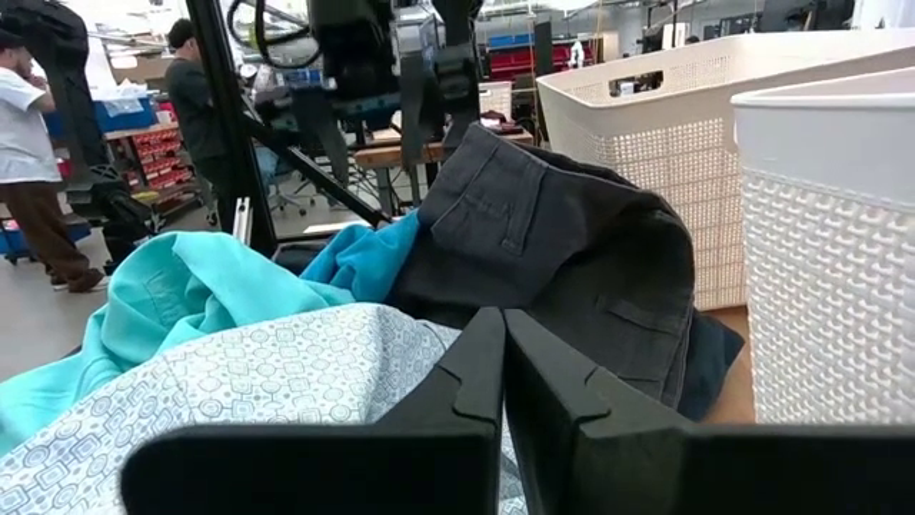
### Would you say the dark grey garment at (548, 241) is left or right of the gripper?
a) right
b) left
a

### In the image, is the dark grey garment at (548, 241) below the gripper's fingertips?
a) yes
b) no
b

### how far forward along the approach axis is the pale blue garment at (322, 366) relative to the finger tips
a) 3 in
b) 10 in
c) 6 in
a

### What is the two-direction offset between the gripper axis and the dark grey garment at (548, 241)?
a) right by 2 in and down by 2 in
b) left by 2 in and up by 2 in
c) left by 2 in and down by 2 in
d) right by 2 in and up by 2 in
a

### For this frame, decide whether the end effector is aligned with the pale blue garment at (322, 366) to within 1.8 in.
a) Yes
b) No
b

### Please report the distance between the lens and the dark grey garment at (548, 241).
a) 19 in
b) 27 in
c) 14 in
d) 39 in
c

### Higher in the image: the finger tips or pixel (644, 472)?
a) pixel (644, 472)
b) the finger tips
b

